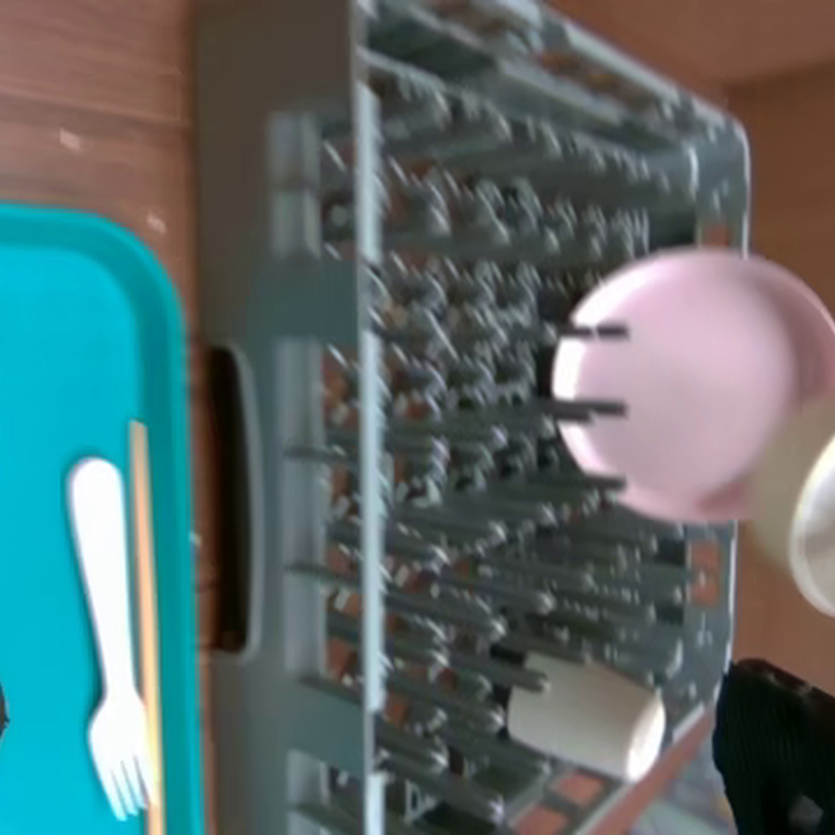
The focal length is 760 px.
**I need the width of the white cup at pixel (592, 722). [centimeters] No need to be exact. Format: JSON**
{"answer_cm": 7}

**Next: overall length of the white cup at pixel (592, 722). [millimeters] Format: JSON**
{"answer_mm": 98}

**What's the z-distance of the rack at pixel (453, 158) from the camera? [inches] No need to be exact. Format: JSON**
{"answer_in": 17}

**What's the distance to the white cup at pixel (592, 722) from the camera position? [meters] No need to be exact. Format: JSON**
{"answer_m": 0.49}

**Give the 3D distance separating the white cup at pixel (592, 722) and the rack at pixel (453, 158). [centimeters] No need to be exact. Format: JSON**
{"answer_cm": 36}

